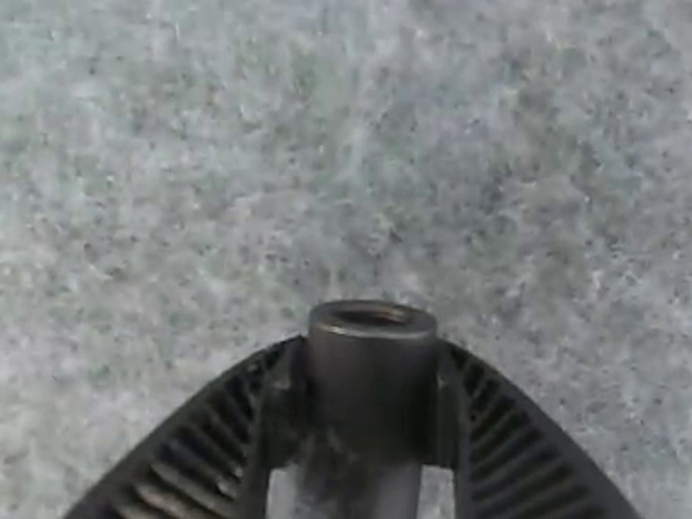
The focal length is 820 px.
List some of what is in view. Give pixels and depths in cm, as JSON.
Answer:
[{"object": "black sleeve", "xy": [358, 469], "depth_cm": 11.7}]

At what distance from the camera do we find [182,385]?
145 millimetres

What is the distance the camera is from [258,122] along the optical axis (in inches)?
5.61

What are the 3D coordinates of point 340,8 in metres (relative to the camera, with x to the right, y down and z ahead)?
(-0.001, -0.044, 0.142)

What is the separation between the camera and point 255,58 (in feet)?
0.465

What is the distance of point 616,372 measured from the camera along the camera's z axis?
0.149 meters

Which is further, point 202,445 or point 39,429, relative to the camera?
point 39,429

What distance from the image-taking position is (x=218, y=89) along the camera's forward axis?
0.142 m

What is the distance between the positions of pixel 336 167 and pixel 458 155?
0.022 m

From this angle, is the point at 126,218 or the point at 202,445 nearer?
the point at 202,445

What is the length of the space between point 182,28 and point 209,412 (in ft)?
0.224

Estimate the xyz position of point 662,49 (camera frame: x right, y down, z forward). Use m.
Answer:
(0.057, -0.038, 0.145)

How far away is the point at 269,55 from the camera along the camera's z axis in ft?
0.465

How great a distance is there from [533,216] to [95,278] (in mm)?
77

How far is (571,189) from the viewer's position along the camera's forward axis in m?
0.146

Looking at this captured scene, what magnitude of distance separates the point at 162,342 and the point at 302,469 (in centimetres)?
3.8

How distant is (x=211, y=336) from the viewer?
14.4 centimetres

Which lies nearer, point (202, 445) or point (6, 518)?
point (202, 445)
